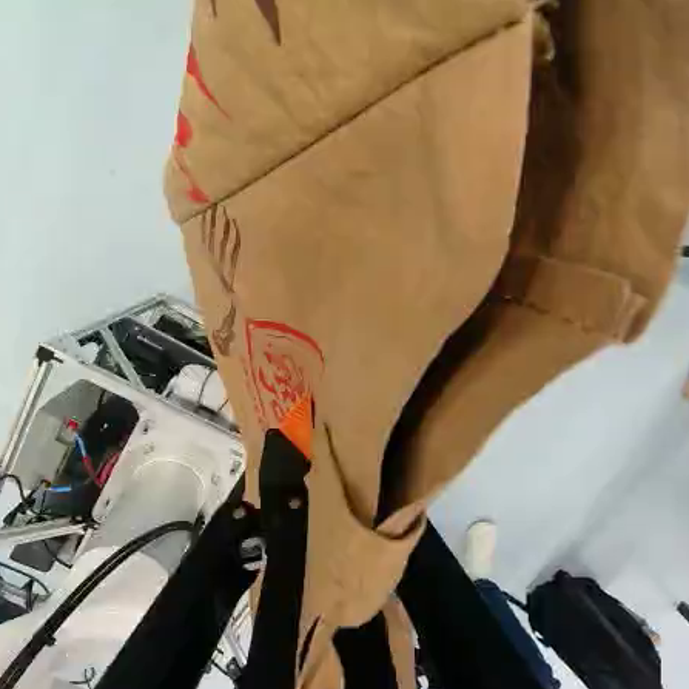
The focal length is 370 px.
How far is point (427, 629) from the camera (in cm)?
10.4
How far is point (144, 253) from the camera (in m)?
1.04
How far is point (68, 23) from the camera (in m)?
0.85
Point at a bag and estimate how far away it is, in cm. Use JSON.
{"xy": [597, 635], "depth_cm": 128.0}
